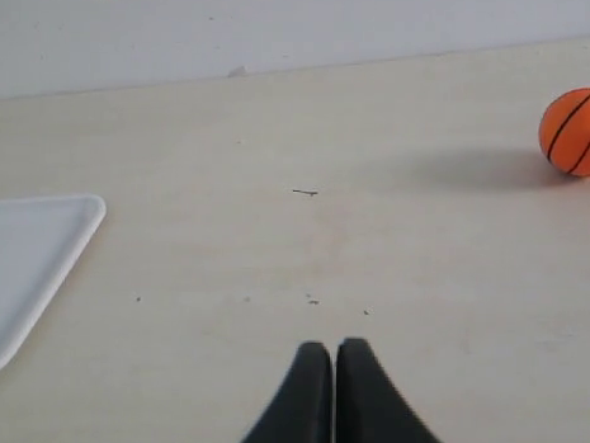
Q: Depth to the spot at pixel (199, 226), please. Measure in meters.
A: The camera is separated from the spot at pixel (199, 226) by 0.460 m.
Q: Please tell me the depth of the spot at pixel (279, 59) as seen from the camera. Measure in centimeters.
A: Measured from the camera, the spot at pixel (279, 59) is 69.3 cm away.
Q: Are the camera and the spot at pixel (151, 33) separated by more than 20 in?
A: yes
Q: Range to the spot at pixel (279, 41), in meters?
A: The spot at pixel (279, 41) is at a depth of 0.680 m.
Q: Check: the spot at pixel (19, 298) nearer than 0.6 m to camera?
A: yes
